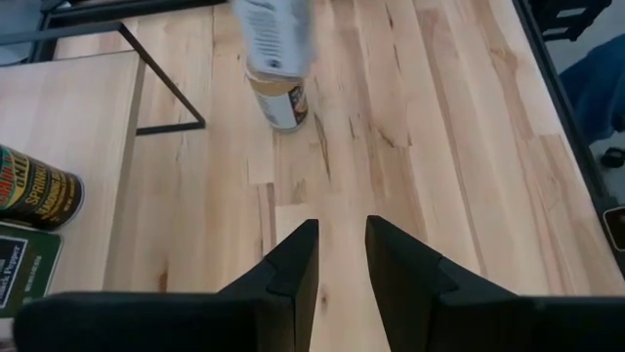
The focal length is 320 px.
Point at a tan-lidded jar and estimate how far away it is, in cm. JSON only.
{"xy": [278, 91], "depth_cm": 33.5}
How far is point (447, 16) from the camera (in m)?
0.47
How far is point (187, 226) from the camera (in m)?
0.39
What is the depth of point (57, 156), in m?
0.27
